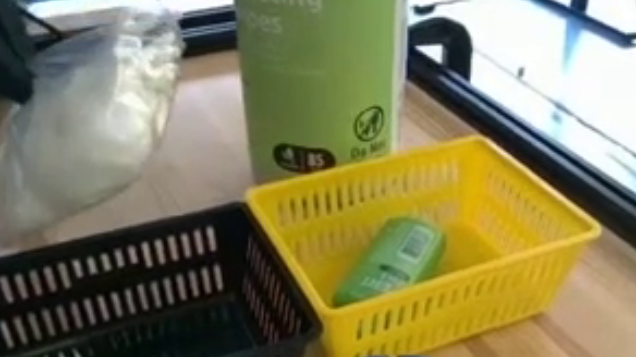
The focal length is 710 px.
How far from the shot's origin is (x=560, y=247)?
1.102 feet

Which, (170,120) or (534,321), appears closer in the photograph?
(534,321)

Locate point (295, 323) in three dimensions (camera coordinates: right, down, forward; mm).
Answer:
(-10, 66, 318)

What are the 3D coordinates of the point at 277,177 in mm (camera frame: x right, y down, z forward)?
(-26, 0, 467)

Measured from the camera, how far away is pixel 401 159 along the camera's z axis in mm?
410

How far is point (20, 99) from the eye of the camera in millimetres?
301

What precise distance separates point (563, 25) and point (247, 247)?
325.0 cm

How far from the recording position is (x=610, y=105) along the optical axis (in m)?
2.591

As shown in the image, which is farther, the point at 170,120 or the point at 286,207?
the point at 170,120

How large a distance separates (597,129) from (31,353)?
2.376m

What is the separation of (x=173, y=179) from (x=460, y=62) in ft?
1.008

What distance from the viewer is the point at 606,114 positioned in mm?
2539

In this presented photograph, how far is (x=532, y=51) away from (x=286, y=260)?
2.947 metres

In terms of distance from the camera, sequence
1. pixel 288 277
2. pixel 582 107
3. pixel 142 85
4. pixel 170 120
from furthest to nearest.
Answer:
pixel 582 107, pixel 170 120, pixel 288 277, pixel 142 85

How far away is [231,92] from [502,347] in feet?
1.190

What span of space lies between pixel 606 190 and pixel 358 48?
184mm

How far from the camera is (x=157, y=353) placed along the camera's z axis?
0.356m

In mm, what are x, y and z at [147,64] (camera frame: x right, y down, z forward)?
(-62, -41, 267)

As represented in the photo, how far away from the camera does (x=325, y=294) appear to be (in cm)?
39.0

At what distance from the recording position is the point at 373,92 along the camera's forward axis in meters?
0.438

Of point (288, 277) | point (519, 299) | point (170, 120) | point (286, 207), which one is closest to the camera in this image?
point (288, 277)

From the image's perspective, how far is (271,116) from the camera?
1.472ft
